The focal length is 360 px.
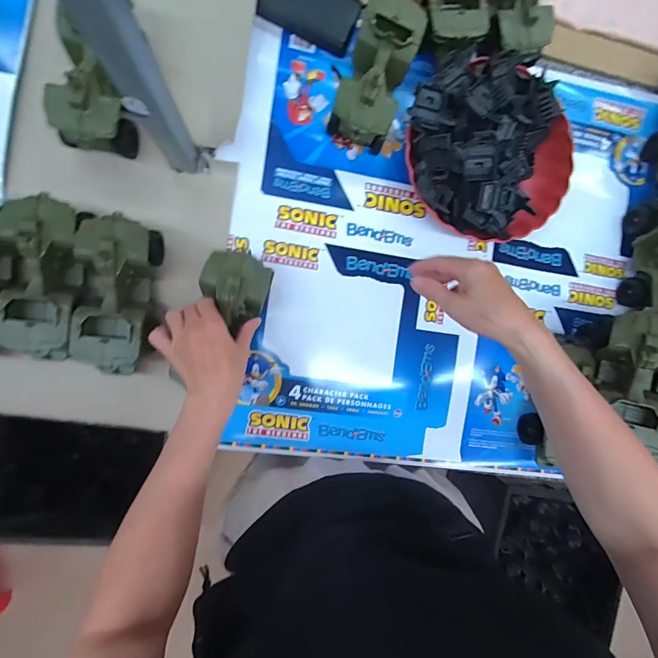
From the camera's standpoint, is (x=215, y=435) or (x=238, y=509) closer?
(x=215, y=435)

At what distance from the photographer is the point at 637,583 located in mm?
283

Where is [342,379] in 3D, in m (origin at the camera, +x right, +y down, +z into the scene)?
(0.020, 0.075, 0.530)

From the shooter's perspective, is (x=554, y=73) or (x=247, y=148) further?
(x=554, y=73)

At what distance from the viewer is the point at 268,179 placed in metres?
0.51

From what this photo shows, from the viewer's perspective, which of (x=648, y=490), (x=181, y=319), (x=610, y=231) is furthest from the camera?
(x=610, y=231)

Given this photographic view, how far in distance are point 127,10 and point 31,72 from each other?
313mm

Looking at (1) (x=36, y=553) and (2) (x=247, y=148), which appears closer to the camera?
(2) (x=247, y=148)

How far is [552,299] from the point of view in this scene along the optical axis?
0.56 metres

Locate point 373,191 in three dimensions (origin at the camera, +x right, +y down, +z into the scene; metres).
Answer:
(0.065, -0.199, 0.528)

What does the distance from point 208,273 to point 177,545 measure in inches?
11.09

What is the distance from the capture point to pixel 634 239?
0.56 metres

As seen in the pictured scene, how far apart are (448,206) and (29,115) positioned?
1.806 ft

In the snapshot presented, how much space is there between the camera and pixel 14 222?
0.40 meters

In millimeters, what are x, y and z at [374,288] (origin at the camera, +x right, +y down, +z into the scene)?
(67, -58, 532)

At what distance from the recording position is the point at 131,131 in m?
0.46

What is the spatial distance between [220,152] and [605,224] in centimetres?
60.4

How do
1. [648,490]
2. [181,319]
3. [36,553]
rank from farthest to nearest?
1. [36,553]
2. [181,319]
3. [648,490]

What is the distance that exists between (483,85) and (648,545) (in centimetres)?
52.3

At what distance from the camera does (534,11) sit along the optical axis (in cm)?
47.2

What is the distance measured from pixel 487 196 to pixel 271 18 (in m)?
0.38

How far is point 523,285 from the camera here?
1.830 feet

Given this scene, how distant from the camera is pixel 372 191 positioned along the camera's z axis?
0.53 meters
